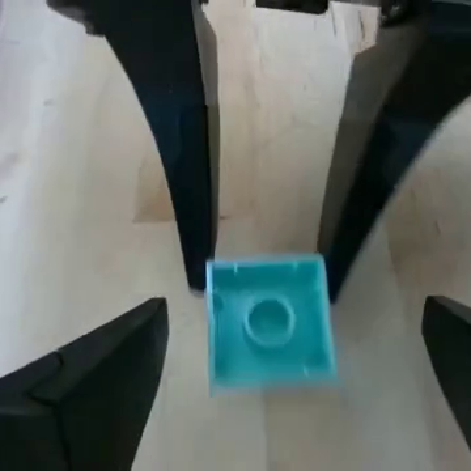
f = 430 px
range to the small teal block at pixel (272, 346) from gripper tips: 0.4 inches.
